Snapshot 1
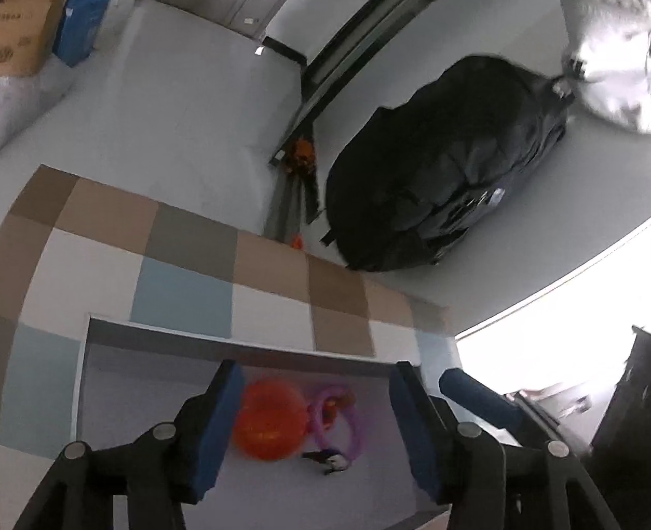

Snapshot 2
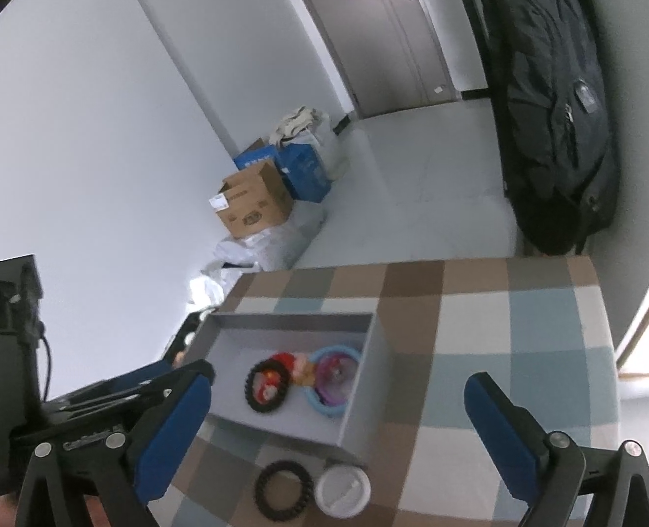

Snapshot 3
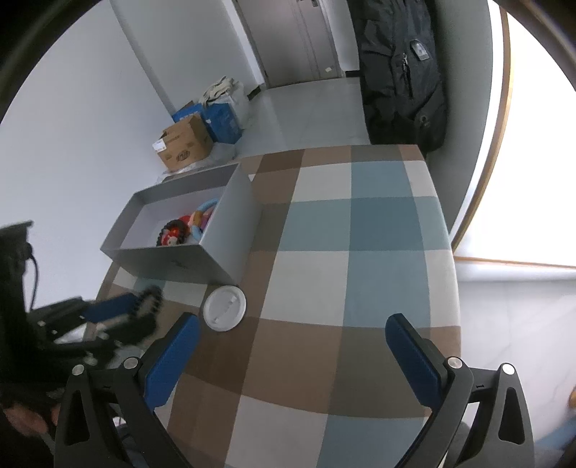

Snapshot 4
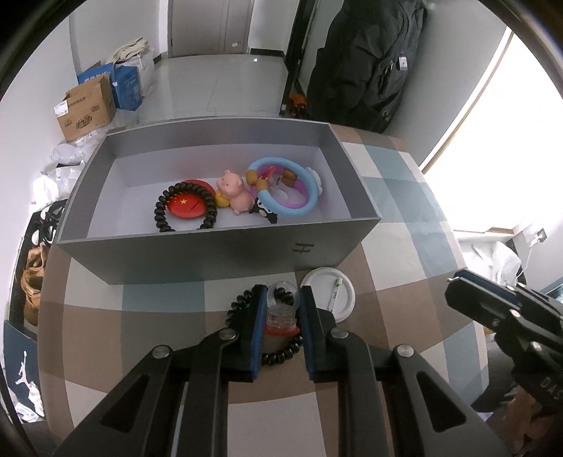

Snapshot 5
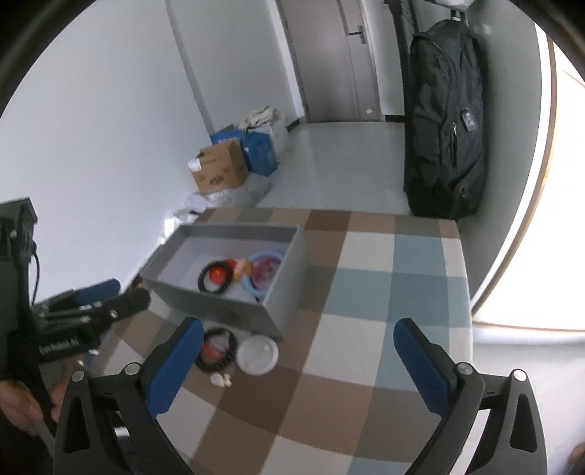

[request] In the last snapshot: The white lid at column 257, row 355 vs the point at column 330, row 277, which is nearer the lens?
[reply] the white lid at column 257, row 355
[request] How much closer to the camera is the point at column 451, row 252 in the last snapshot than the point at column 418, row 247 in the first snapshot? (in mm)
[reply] 249 millimetres
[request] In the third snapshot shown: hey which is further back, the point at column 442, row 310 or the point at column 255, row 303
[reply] the point at column 255, row 303
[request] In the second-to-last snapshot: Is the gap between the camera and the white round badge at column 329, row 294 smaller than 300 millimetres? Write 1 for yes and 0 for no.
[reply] 1
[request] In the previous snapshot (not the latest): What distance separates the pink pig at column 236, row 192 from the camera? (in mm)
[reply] about 159 millimetres
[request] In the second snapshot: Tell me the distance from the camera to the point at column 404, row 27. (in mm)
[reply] about 1695 millimetres
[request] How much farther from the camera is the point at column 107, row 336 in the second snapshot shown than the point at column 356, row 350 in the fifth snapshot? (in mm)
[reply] 659 millimetres
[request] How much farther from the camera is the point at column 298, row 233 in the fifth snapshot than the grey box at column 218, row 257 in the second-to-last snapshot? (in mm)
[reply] 111 millimetres
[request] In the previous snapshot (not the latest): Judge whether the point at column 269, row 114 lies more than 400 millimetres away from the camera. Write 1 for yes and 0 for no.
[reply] 1
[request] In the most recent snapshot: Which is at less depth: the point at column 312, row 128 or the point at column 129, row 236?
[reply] the point at column 129, row 236
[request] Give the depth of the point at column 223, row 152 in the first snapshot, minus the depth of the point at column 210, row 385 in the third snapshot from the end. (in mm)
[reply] 826 millimetres
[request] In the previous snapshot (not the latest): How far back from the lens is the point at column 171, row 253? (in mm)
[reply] about 99 millimetres
